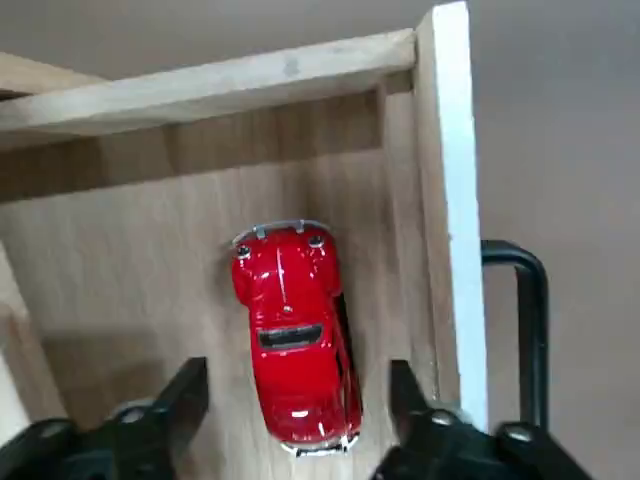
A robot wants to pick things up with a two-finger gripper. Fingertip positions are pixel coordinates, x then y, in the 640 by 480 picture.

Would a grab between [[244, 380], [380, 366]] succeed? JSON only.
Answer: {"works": true}

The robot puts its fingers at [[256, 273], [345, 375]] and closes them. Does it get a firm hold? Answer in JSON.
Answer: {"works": false, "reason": "too_narrow"}

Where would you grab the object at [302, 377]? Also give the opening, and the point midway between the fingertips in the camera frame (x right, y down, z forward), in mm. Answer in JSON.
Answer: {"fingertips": [[238, 349], [374, 331]], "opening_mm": 62, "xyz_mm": [-7, 43, 173]}

